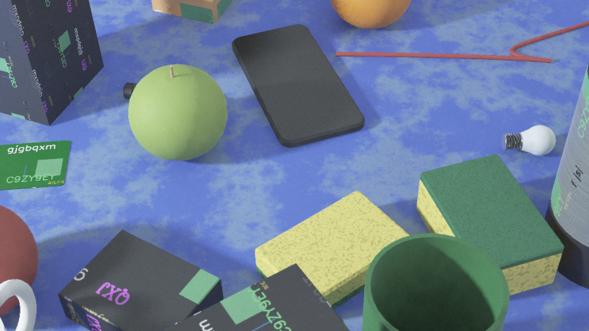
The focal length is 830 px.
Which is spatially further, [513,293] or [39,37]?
[39,37]

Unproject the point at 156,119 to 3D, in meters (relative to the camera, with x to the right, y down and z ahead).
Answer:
(-0.106, -0.035, 0.633)

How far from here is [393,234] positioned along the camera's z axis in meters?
0.588

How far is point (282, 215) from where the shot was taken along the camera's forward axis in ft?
2.090

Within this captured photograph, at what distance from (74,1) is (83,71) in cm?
6.8

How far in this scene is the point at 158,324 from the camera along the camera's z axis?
0.534m

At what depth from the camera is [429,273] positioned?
0.501 m

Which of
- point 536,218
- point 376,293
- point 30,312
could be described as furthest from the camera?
point 536,218

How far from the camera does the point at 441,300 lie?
51.6cm

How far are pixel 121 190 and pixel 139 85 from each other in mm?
85

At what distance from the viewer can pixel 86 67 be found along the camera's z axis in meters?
0.747

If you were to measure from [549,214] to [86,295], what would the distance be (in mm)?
327

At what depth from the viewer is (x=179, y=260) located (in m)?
0.572

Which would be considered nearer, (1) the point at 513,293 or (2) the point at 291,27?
(1) the point at 513,293

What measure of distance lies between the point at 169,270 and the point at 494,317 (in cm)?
22.1

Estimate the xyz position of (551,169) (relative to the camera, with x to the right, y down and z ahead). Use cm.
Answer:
(20.7, 0.3, 66.6)

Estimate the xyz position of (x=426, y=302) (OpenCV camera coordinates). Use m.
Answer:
(0.084, 0.087, 0.522)

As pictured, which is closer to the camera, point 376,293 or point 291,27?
point 376,293

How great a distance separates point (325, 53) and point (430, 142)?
15.2 cm

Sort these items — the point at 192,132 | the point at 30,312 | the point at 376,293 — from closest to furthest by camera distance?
the point at 376,293 → the point at 30,312 → the point at 192,132

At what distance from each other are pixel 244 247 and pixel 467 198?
16.7cm

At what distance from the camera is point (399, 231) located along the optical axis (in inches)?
23.22

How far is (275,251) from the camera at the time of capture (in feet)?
1.900
